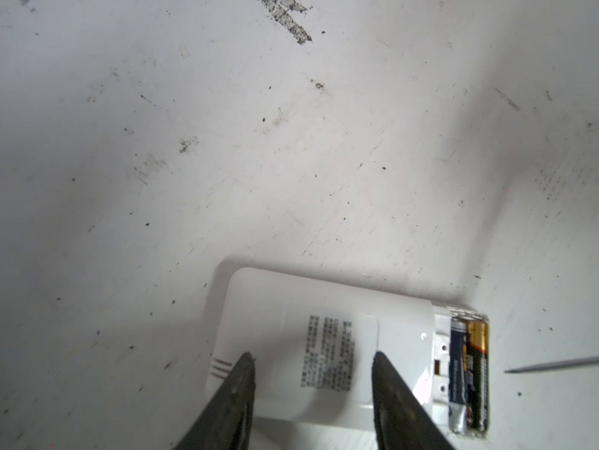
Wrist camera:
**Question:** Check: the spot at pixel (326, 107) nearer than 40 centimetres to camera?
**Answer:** yes

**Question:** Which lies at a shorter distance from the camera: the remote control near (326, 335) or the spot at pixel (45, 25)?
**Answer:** the remote control near (326, 335)

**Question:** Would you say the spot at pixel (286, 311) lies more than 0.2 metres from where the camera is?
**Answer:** no

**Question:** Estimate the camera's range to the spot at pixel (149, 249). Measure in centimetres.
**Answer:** 12.6 centimetres

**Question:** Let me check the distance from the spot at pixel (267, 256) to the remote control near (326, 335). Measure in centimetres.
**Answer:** 4.5 centimetres

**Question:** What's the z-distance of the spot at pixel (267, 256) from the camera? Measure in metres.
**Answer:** 0.129 metres

